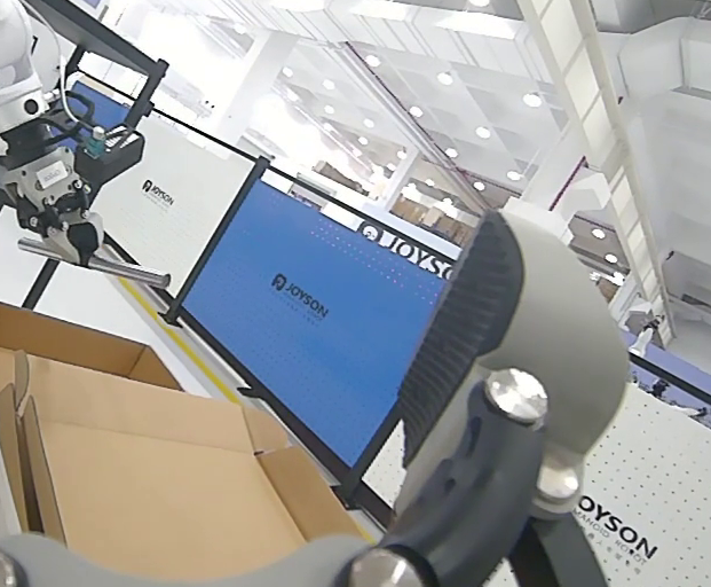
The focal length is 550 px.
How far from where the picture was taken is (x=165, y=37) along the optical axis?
5.74 m

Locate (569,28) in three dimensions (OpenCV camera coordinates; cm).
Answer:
(163.4, -196.6, 429.8)

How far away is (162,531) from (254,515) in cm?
13.3

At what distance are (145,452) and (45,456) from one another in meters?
0.13

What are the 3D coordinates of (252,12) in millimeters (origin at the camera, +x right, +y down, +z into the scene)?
(-1089, -3110, 5764)

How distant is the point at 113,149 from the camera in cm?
47.0

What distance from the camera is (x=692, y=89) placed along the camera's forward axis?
514.7cm

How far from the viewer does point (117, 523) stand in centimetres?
40.3

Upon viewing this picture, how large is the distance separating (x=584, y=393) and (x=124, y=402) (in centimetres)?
49.6

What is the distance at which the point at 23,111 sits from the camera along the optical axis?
0.45 metres

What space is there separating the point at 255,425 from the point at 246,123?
5902 millimetres

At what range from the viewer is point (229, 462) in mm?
602

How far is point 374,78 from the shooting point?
6.25 m

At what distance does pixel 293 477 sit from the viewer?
0.62 m

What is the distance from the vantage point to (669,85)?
5035 millimetres

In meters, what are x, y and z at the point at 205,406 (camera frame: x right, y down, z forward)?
(-0.159, 0.125, 0.597)
